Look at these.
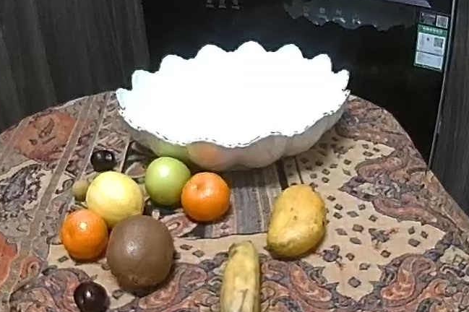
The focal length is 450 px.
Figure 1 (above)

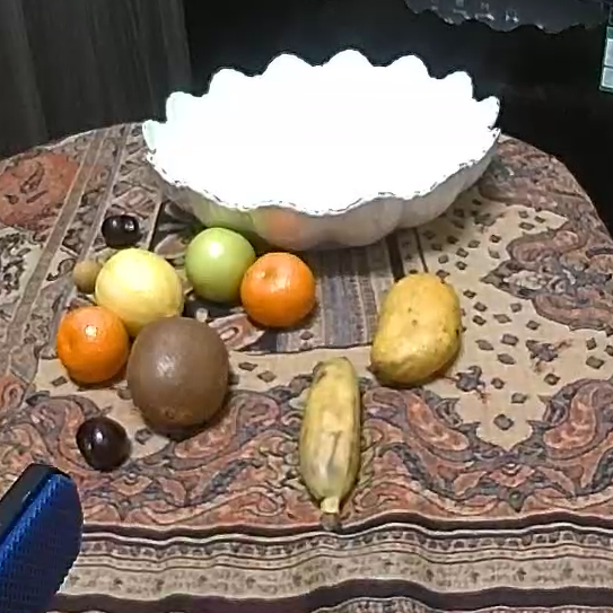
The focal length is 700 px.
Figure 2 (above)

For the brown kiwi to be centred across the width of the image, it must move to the right.
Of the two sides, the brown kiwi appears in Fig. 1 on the left.
